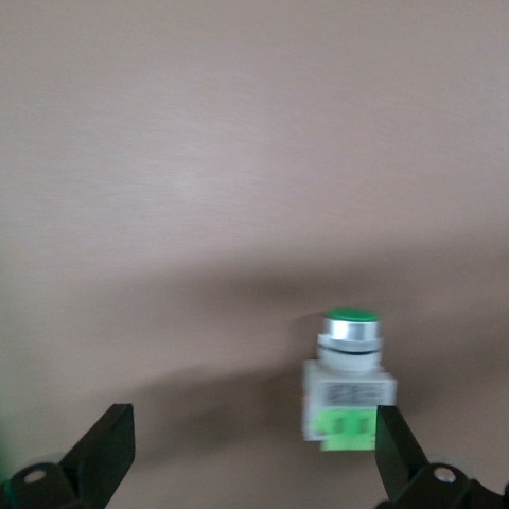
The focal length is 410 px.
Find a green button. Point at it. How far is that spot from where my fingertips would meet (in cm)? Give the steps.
Where the fingertips would meet: pixel (256, 414), depth ≈ 16.4 cm
Green button: pixel (348, 380), depth ≈ 19.1 cm
Ahead = object depth - fingertip depth = 19.1 - 16.4 = 2.7 cm
Right of the fingertips ≈ 4.1 cm
Down from the fingertips ≈ -0.6 cm
Distance = √(ahead² + right² + down²) = √(2.7² + 4.1² + (-0.6)²) = 4.9 cm
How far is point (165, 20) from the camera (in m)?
0.195
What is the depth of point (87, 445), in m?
0.119
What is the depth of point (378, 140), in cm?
21.0
